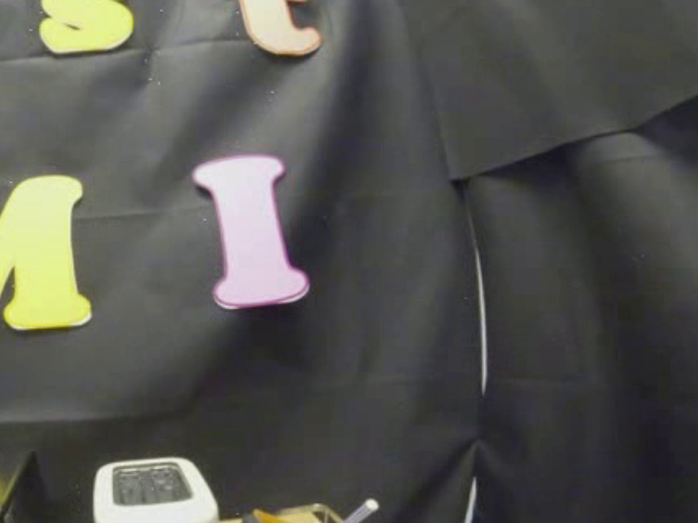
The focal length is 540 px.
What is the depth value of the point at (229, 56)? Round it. Approx. 38in.
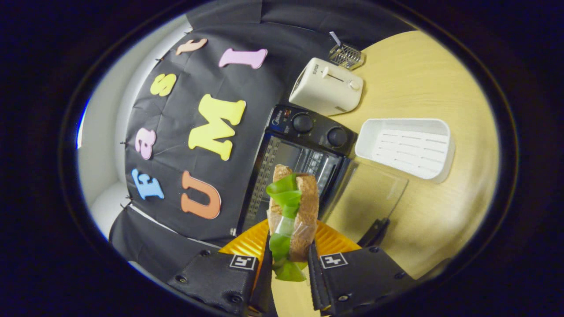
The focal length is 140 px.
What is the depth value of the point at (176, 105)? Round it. Approx. 25in.
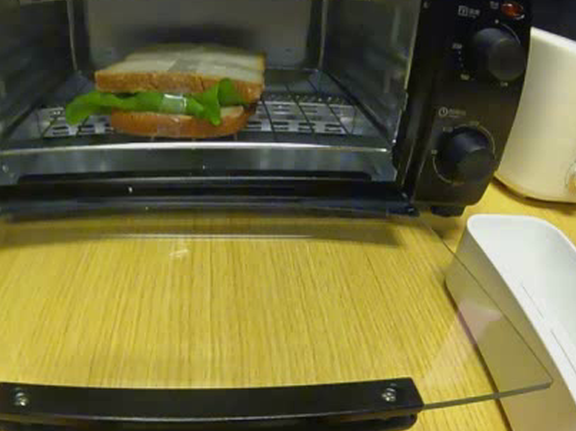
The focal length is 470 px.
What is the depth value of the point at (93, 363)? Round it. Approx. 7in.
